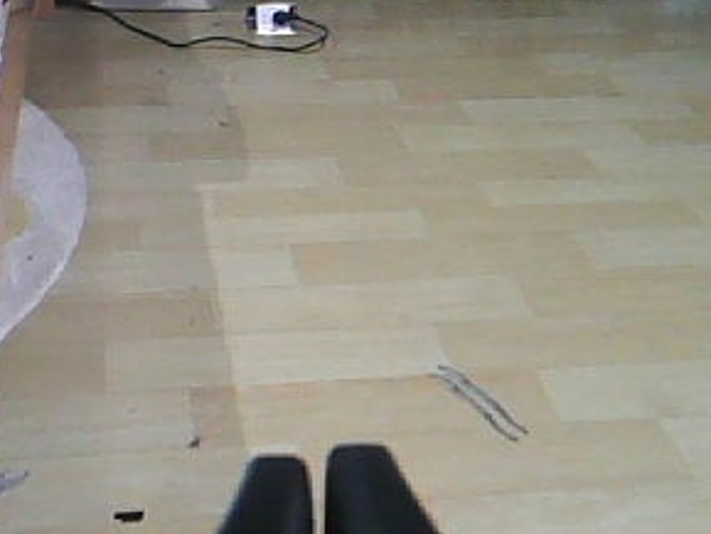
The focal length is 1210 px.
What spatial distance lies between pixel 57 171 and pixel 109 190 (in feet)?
0.349

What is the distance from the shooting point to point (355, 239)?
6.727 ft

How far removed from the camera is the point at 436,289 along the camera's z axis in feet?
6.347

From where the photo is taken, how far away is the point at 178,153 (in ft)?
7.498

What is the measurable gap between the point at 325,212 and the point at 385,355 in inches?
17.15

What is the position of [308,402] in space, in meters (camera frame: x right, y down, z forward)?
(-0.063, 0.185, 1.661)

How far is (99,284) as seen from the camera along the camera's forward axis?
1.876 metres

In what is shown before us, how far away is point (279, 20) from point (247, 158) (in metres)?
0.713

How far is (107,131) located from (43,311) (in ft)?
2.095

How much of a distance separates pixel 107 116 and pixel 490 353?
101.7 centimetres

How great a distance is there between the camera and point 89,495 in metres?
1.468

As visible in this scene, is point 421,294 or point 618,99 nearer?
point 421,294

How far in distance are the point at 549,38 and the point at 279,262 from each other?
126.9 cm

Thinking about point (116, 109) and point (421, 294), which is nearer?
point (421, 294)

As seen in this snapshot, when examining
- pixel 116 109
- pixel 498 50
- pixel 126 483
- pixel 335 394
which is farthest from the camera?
pixel 498 50

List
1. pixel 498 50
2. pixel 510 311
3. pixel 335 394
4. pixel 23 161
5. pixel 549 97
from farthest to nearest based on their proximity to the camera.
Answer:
pixel 498 50, pixel 549 97, pixel 23 161, pixel 510 311, pixel 335 394

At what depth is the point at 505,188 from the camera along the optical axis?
88.70 inches

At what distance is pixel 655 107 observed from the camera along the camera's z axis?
2.627 meters

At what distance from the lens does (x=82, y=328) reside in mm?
1772

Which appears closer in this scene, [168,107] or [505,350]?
[505,350]

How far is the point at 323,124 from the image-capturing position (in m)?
2.441

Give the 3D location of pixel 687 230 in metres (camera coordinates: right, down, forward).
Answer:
(0.582, -0.065, 2.165)

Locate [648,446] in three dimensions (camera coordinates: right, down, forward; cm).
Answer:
(38.5, 23.7, 163.5)
